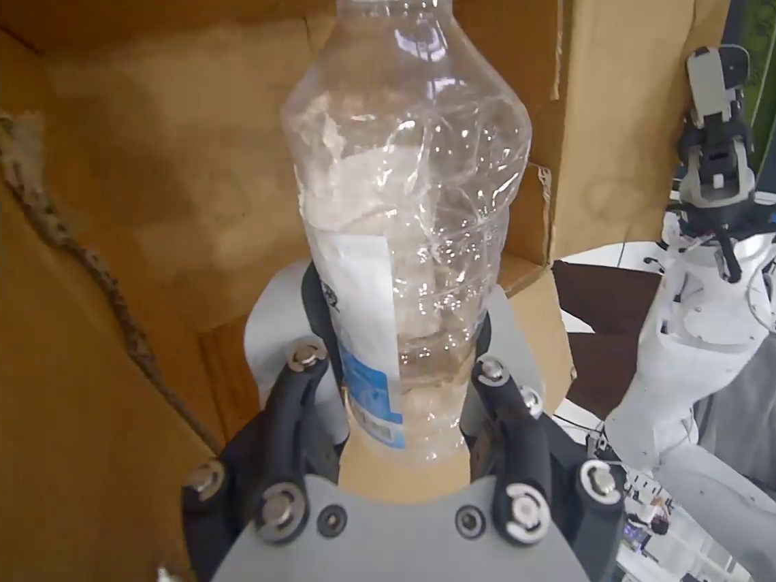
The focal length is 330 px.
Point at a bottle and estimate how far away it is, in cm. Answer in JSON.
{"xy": [408, 139], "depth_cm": 6.8}
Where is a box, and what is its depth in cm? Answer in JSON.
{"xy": [157, 72], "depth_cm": 21.4}
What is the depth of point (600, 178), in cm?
27.6
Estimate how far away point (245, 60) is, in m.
0.241
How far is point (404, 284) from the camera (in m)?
0.084
